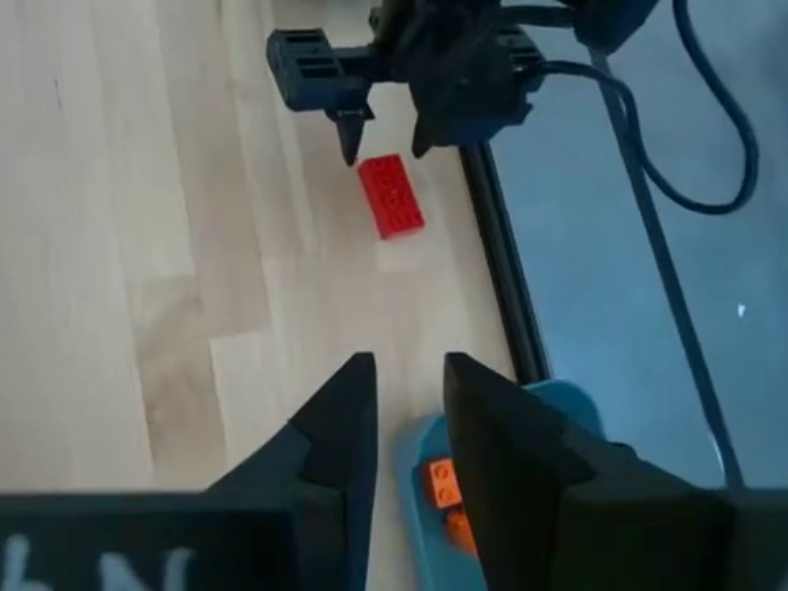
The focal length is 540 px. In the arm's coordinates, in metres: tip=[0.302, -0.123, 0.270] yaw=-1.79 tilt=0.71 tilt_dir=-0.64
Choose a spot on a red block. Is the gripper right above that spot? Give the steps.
Red block: pixel (383, 174)
Spot straight below the gripper: (231, 430)
Offset right in the picture ≈ 0.104 m
Offset up in the picture ≈ 0.199 m
Picture right, in the arm's axes = (cos(yaw), sin(yaw)) = (cos(-1.79), sin(-1.79)) = (-0.217, -0.976)
Picture up, in the arm's axes = (-sin(yaw), cos(yaw)) = (0.976, -0.217)
Move = offset right * picture right + offset up * picture up = 0.104 * (-0.217, -0.976) + 0.199 * (0.976, -0.217) = (0.172, -0.145) m
Target = tip + move = (0.302, -0.123) + (0.172, -0.145) = (0.474, -0.268) m
Length of the move = sqrt(0.172^2 + (-0.145)^2) = 0.225 m
Lined up (within 0.02 m)? 0.225 >= 0.02, so no
